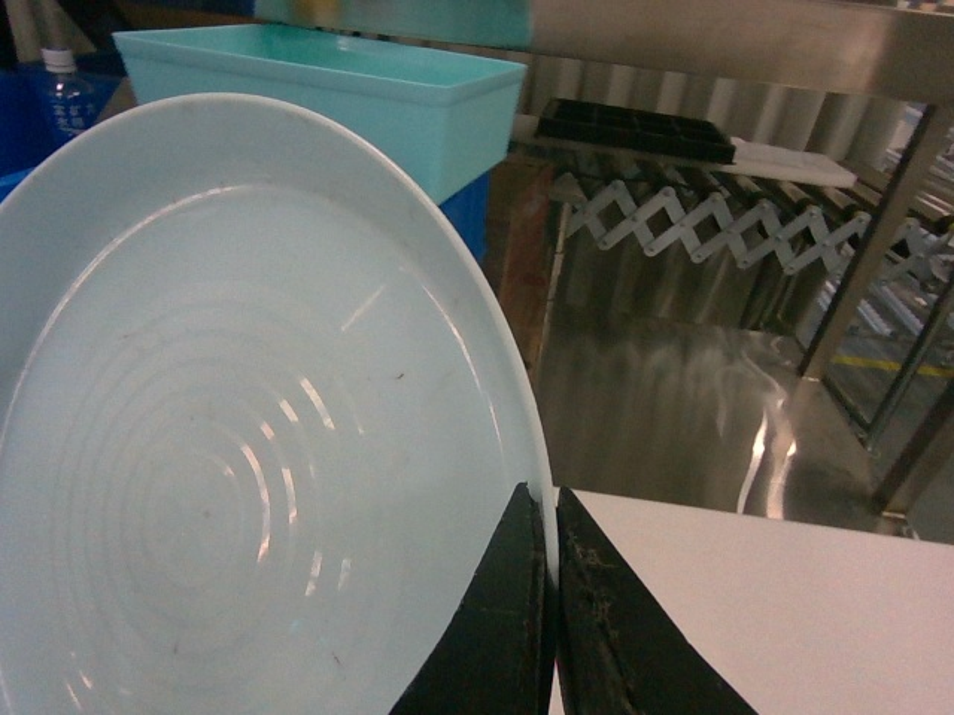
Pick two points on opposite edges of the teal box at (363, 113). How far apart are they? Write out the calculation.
True size ~ 36.1 cm
Edge pixels: (130, 73), (509, 138)
Size in pixels = sqrt((509 - 130)**2 + (138 - 73)**2) = 385 px
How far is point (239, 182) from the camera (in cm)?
13.3
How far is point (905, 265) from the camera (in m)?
1.43
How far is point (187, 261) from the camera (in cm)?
14.0
